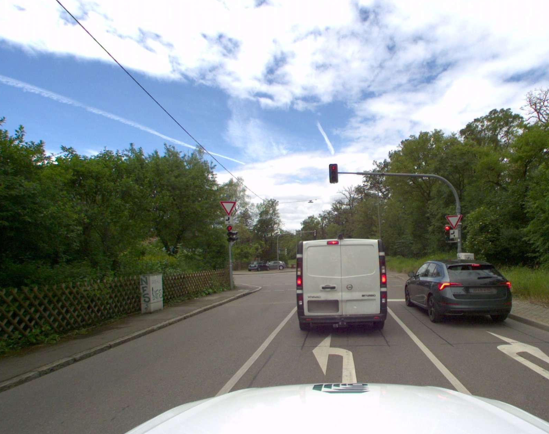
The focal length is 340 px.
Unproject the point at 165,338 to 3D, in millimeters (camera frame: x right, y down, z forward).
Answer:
(-2205, 2538, 7348)

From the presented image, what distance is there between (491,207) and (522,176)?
139 inches

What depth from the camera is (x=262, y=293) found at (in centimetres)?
1607

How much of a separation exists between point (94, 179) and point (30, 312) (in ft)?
12.3

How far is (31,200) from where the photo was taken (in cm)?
731

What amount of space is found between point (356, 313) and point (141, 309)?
7010 millimetres

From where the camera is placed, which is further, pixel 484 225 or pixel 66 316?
pixel 484 225

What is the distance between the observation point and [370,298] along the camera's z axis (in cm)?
630

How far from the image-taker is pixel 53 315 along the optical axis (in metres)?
8.08

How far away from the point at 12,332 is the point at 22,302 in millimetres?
537

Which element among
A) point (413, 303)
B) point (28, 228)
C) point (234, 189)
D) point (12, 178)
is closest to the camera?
point (12, 178)

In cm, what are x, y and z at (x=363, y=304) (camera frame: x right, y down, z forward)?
(178, 170, 632)

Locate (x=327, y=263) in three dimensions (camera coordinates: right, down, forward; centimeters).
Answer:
(108, 92, 654)

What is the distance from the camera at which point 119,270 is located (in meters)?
11.2

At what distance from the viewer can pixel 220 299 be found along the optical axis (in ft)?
43.3

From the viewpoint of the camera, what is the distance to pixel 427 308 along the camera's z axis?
757 cm

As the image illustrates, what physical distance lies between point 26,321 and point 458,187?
2611 centimetres

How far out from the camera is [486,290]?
253 inches

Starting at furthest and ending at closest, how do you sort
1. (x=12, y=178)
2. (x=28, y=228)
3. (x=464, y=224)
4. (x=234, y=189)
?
(x=234, y=189), (x=464, y=224), (x=28, y=228), (x=12, y=178)

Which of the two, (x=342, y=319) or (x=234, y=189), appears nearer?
(x=342, y=319)

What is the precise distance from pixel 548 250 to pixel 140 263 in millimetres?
17856

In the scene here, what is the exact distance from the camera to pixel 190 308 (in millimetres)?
11031

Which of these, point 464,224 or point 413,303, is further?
point 464,224
